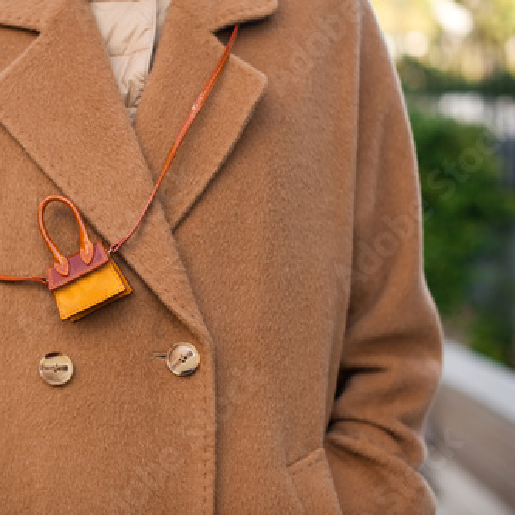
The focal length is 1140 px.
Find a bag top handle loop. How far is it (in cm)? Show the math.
Pixel: (53, 248)
Opposite edges: (50, 195), (68, 274)
Size in pixels = sqrt((68 - 50)^2 + (274 - 195)^2) = 81 px
True size ≈ 7.3 cm
Depth = focal length * true size / size in pixels = 1140 * 7.3 / 81 = 102.7 cm
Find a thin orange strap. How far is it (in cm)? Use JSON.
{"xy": [144, 212], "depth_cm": 103.5}
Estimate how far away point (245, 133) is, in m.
1.08
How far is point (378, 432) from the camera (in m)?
1.13
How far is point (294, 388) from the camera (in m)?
1.07
